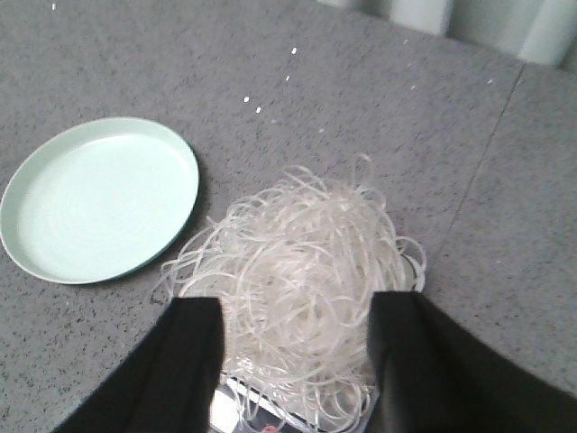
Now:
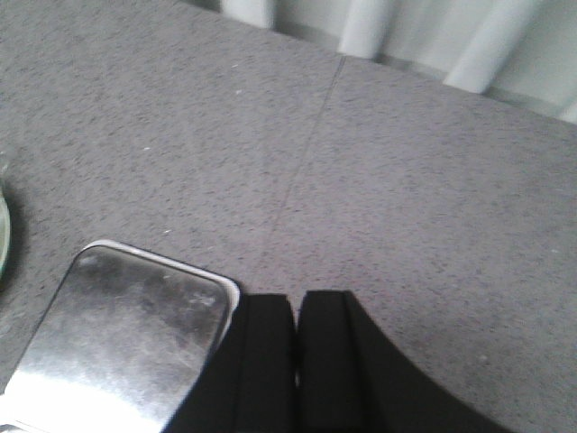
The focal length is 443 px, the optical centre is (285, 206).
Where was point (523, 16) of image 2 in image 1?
out of view
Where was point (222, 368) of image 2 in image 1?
on the gripper
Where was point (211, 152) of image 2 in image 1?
[383, 139]
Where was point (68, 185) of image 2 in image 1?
[246, 156]
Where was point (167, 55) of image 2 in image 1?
[341, 53]
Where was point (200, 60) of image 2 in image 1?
[373, 59]
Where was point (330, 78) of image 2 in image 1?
[509, 80]
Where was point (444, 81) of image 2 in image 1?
out of view
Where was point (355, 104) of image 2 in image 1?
[538, 106]
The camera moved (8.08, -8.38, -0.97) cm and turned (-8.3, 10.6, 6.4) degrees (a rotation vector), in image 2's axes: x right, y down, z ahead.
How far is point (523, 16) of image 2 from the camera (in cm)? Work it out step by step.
Match in image 1: out of view, so can't triangulate
Depth ≈ 42.9 cm
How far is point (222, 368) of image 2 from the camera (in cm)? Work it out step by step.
Match in image 1: it moves with the camera, so can't triangulate
Depth ≈ 7.9 cm
